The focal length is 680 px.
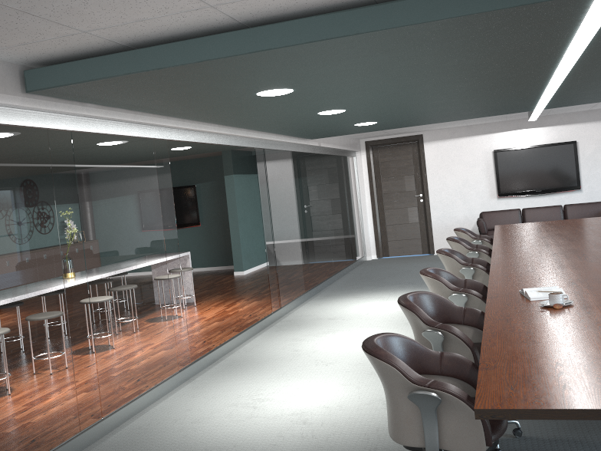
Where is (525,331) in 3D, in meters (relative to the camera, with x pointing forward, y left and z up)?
(2.78, -0.90, -0.43)

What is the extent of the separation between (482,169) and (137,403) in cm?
866

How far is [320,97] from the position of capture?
498 centimetres

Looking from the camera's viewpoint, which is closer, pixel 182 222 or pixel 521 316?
pixel 521 316

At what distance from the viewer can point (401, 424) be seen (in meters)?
2.51

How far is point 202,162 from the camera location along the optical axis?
13.3 metres

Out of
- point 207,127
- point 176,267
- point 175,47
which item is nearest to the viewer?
point 175,47

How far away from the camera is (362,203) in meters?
12.3

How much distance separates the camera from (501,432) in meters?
2.45

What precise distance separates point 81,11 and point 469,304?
9.34 feet

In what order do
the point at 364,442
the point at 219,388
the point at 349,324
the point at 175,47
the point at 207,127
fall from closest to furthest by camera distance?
the point at 175,47 < the point at 364,442 < the point at 219,388 < the point at 207,127 < the point at 349,324

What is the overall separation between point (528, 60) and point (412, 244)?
8137 millimetres

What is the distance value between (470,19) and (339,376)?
285 cm

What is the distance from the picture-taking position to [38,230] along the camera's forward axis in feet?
12.3

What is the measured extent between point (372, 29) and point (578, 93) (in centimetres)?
447

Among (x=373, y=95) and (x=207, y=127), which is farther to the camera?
(x=207, y=127)

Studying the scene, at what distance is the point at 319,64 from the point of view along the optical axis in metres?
3.65

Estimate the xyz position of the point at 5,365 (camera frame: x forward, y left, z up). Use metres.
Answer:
(3.42, 1.49, -0.71)

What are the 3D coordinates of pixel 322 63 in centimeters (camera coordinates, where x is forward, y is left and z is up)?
(362, -12, 87)

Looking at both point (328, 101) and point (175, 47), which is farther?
point (328, 101)

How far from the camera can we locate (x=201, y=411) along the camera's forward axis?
4.47 m

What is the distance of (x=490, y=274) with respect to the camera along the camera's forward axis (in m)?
4.42

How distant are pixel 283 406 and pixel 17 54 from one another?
2632mm
